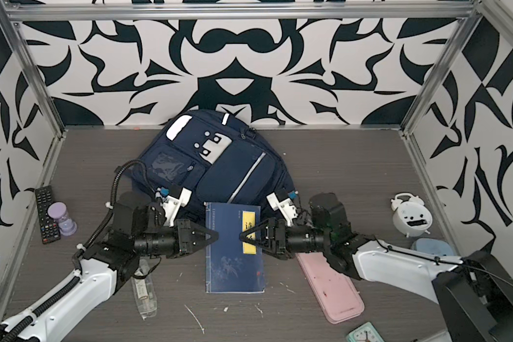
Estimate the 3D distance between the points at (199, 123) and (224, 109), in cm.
12.0
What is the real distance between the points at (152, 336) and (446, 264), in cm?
61.9
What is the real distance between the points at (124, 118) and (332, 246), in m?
0.831
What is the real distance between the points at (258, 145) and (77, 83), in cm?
59.4
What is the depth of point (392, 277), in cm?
59.4
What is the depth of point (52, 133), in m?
1.268
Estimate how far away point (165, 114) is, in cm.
124.2
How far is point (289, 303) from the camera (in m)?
0.879
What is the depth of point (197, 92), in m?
1.185
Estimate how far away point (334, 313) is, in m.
0.832
